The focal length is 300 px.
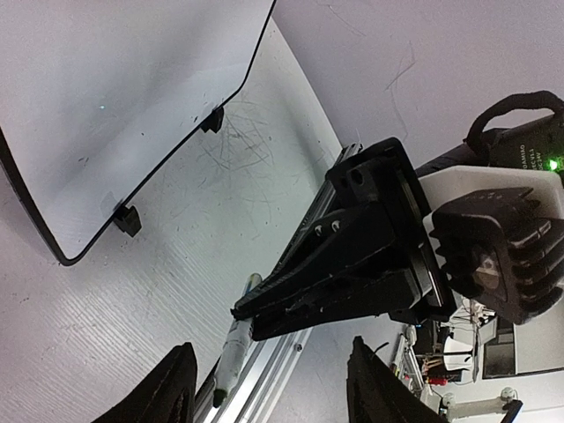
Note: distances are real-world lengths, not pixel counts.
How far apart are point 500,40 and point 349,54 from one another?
0.31m

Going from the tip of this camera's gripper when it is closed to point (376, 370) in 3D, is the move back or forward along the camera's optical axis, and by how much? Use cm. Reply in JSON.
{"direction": "back", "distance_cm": 2.1}

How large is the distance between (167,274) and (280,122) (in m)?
0.30

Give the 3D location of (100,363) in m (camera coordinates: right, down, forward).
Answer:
(-0.144, 0.131, 0.197)

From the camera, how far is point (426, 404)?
0.73m

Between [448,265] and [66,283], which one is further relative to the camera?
[66,283]

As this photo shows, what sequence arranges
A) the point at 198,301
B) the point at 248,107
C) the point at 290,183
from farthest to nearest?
the point at 290,183
the point at 248,107
the point at 198,301

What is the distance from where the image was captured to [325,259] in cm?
12.6

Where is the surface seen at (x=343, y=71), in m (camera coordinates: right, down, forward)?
(0.143, -0.279, 0.571)

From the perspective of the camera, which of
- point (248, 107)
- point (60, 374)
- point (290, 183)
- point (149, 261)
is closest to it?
point (60, 374)

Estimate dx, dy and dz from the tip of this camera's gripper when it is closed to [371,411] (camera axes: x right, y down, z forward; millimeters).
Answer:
(27, 6, -25)

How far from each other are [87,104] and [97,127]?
2.0cm

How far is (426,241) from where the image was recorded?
0.13m

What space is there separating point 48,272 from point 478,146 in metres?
0.32

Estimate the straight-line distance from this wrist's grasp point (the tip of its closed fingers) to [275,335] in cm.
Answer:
3.5

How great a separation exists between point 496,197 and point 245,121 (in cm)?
37.1

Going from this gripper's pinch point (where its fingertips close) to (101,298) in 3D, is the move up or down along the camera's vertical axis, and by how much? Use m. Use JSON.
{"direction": "down", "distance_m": 0.025}

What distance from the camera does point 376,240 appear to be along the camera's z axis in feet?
0.41

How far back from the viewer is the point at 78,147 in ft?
0.44

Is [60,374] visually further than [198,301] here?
No

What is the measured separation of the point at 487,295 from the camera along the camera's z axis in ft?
0.26

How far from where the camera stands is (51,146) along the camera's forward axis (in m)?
0.11

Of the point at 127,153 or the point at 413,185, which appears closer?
the point at 413,185

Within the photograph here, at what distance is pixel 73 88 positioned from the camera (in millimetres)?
106

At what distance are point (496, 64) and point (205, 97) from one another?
54.2cm

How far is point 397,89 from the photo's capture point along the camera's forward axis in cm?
54.6

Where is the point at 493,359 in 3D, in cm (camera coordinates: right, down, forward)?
(336.6, 235.8, 335.4)
